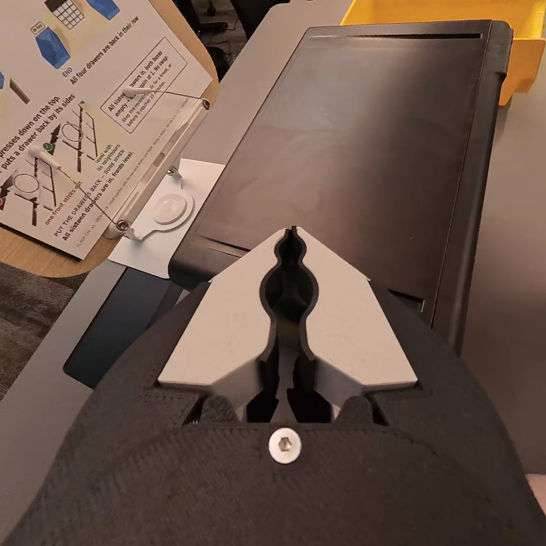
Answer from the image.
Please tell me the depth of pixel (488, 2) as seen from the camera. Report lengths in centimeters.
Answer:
About 41.3 centimeters.
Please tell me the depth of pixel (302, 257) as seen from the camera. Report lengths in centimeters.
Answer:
About 10.7 centimeters.
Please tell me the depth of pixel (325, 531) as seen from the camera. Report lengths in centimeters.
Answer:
About 4.3 centimeters.
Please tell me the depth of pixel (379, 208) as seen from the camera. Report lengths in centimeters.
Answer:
About 14.6 centimeters.
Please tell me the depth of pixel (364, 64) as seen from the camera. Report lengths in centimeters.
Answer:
About 19.3 centimeters.
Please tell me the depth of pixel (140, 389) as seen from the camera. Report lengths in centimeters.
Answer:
About 6.9 centimeters.
